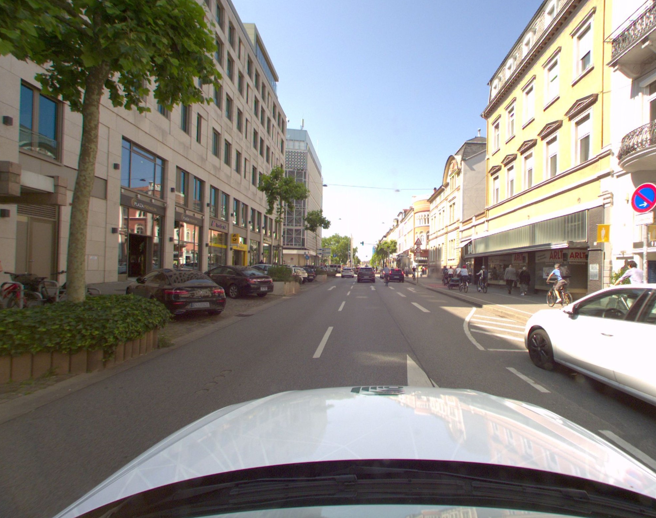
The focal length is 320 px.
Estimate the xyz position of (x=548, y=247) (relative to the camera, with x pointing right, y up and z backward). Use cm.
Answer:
(1113, 60, -1473)

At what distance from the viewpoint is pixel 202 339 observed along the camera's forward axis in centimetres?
742

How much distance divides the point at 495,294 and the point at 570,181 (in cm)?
704

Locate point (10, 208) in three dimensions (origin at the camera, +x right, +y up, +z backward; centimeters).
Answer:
(-1145, 181, -1359)

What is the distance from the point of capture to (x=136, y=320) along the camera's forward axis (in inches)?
235

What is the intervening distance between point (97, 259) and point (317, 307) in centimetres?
1199

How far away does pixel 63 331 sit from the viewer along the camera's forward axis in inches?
199

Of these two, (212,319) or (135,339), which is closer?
(135,339)

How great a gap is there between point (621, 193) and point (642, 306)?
40.0 ft

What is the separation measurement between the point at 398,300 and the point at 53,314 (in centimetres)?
1197

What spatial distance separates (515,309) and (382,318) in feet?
18.8

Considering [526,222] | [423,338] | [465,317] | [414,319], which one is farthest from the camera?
[526,222]

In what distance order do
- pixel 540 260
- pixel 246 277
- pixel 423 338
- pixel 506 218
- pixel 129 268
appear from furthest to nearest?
pixel 129 268, pixel 506 218, pixel 540 260, pixel 246 277, pixel 423 338

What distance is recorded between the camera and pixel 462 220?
107 ft

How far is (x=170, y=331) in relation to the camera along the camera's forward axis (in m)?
8.28

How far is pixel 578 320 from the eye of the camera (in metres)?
3.88

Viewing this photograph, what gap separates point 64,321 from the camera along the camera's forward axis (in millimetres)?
5163

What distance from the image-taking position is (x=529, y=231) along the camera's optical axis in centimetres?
1823

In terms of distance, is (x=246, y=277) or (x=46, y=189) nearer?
(x=46, y=189)

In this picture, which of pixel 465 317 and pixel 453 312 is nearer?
pixel 465 317

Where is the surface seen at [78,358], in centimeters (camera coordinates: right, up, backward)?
(-361, -146, -528)

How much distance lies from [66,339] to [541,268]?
787 inches

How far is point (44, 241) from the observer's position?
15.1m
